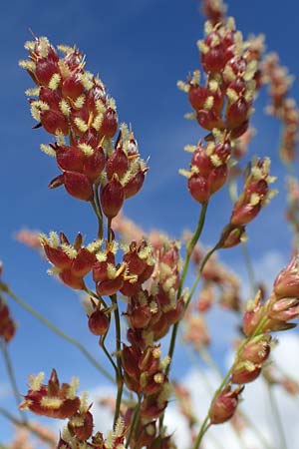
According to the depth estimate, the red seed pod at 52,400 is 5 inches from the camera.
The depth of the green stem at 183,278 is 6 inches.
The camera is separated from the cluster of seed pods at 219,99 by 6 inches.
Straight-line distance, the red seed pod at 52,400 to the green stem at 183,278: 1 inch.
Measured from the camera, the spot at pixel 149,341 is 5 inches away.
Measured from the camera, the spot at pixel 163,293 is 5 inches away.
